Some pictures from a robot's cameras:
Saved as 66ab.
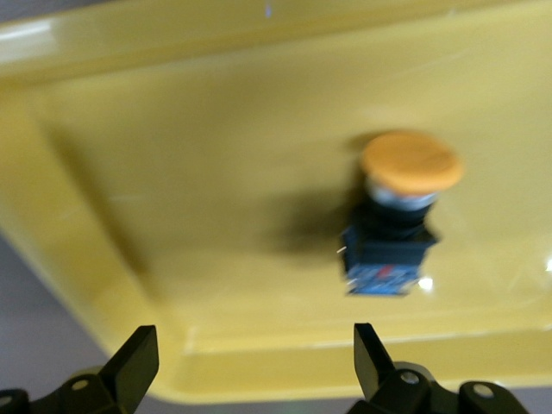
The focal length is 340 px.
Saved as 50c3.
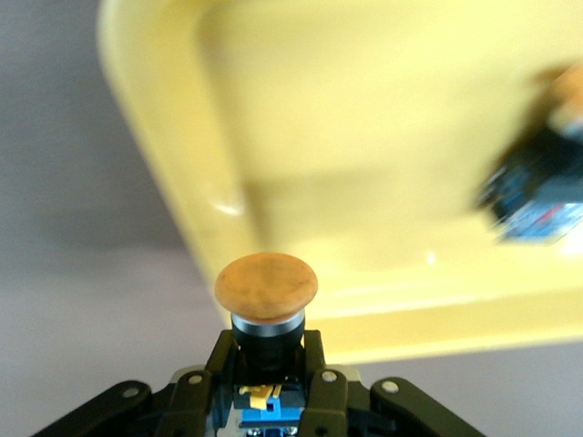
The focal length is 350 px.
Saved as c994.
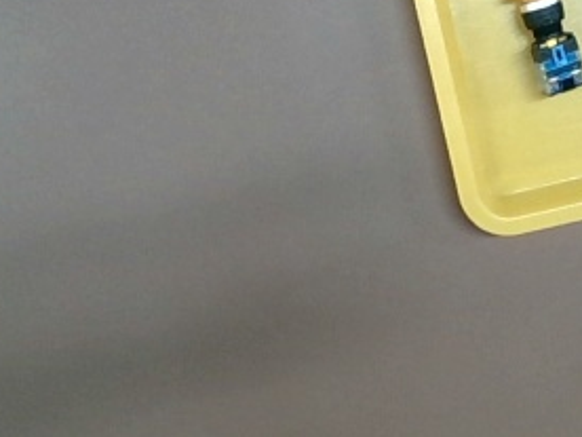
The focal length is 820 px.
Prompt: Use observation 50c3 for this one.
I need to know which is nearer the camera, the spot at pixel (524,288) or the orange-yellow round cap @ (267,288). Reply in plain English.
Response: The orange-yellow round cap @ (267,288).

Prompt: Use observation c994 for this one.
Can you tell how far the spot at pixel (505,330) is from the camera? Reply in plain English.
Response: It's roughly 633 mm from the lens.

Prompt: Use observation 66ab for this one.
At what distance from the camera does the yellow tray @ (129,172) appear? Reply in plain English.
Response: Approximately 165 mm.

